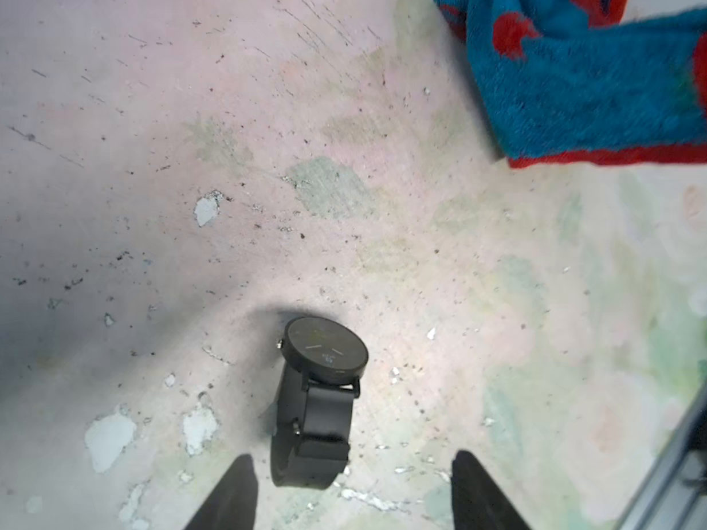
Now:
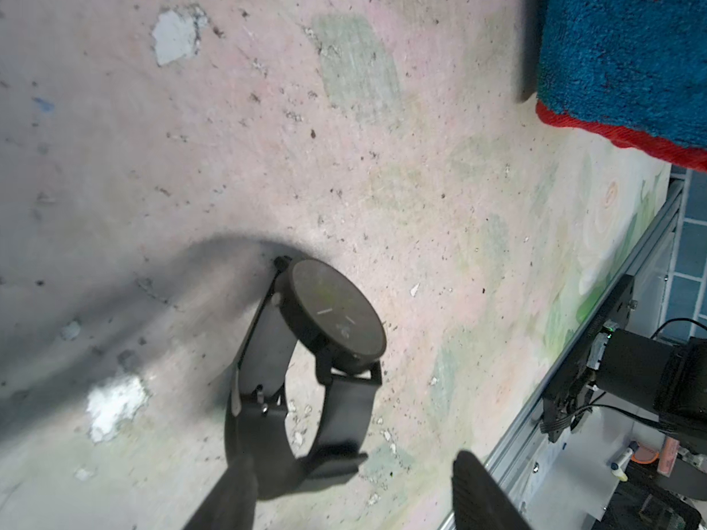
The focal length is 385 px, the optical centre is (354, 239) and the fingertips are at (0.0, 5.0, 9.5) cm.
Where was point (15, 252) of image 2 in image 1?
[141, 338]
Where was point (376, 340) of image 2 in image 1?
[357, 360]
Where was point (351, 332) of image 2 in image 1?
[335, 359]
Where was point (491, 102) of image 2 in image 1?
[463, 168]
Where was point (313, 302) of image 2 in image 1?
[302, 341]
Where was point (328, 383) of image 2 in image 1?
[306, 389]
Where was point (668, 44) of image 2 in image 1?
[553, 85]
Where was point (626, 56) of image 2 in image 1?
[536, 101]
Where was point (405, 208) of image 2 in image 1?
[398, 268]
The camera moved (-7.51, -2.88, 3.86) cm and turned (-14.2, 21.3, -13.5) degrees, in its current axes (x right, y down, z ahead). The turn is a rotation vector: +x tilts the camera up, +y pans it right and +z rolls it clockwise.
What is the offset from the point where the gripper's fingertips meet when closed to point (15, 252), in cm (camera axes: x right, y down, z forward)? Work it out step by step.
Match in image 1: (141, 338)
Lens distortion: small
Without the rotation = (141, 338) rotated by (14.2, -21.3, 13.5) degrees = (-114, 167)
Shift in x = -114 - 15 = -129 px
Pixels from centre = -114 - 354 = -468 px
Depth = (focal length * move right - pixels from centre * move ahead) / shift = (385 * (-7.51) - (-468) * 3.86) / (-129) = (-2891.35 - (-1806.48)) / (-129) = -1084.87 / (-129) = 8.4 cm
Right of the camera = (x - centre x) * depth / focal length = (15 - 354) * 8.4 / 385 = -7.4 cm
Down from the camera = (y - centre y) * depth / focal length = (252 - 239) * 8.4 / 385 = 0.3 cm
From the fingertips = (right, down, depth) - fingertips = (-7.4, 0.3, 8.4) - (0.0, 5.0, 9.5) = (-7.4, -4.7, -1.1) cm
Between the fingers? no
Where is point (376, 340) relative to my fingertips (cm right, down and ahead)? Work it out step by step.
Match in image 1: (357, 360)
Lens distortion: small
Without the rotation = (357, 360) rotated by (14.2, -21.3, 13.5) degrees = (192, 246)
Shift in x = 192 - 376 = -184 px
Pixels from centre = 192 - 354 = -162 px
Depth = (focal length * move right - pixels from centre * move ahead) / shift = (385 * (-7.51) - (-162) * 3.86) / (-184) = (-2891.35 - (-625.32)) / (-184) = -2266.03 / (-184) = 12.3 cm
Right of the camera ~ 0.7 cm
Down from the camera ~ 3.0 cm
From the fingertips = (right, down, depth) - fingertips = (0.7, 3.0, 12.3) - (0.0, 5.0, 9.5) = (0.7, -2.0, 2.8) cm
Between the fingers? no
